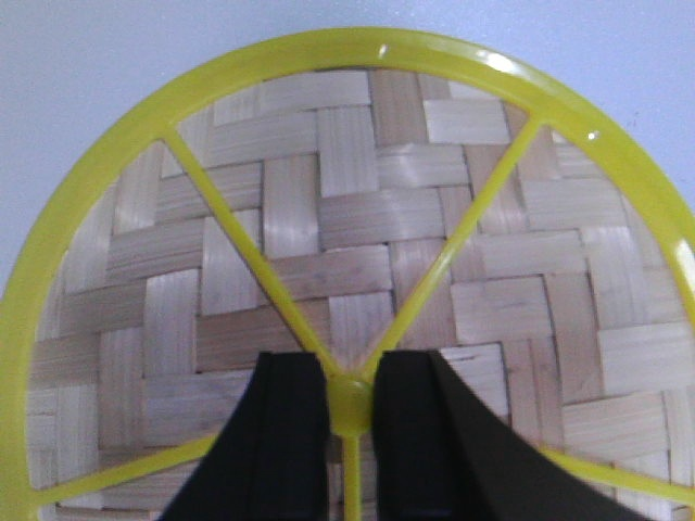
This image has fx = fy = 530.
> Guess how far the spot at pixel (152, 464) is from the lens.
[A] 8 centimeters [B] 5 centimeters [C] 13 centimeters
[C]
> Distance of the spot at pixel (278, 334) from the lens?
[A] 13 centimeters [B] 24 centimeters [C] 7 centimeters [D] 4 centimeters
[A]
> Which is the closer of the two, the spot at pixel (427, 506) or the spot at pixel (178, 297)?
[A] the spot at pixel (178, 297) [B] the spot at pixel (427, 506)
[B]
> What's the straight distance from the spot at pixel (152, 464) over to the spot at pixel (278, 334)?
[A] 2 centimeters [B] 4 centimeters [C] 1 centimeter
[B]
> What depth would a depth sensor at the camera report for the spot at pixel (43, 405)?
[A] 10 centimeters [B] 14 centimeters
[B]
